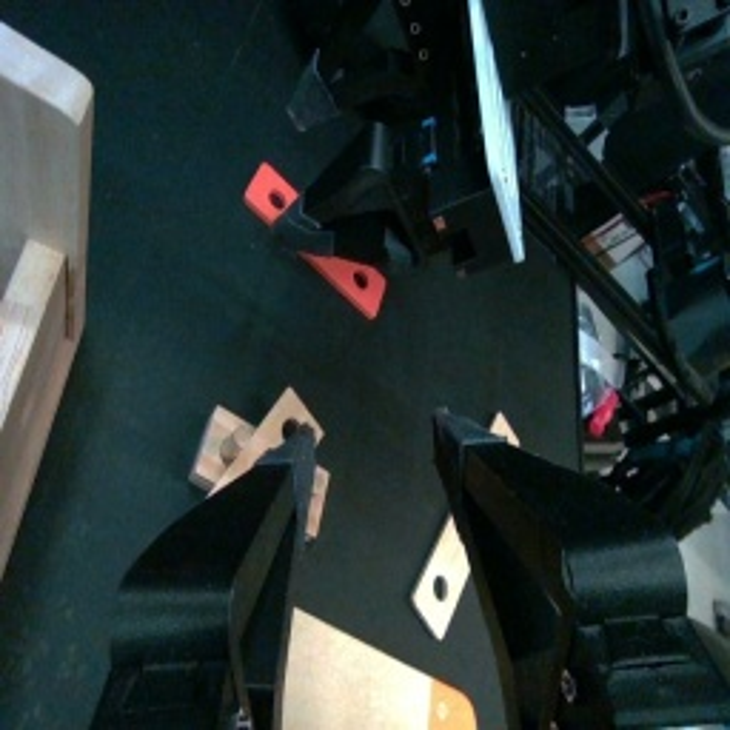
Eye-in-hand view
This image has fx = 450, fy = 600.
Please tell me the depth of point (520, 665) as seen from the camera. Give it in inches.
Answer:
Its depth is about 4.0 inches.
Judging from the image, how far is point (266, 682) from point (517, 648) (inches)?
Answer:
About 2.3 inches apart.
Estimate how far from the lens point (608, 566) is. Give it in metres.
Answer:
It's roughly 0.073 metres from the lens.
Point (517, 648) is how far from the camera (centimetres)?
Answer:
The camera is 10.2 centimetres from point (517, 648).
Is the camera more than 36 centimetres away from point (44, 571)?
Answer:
no
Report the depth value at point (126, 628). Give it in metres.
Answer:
It's roughly 0.068 metres from the lens.
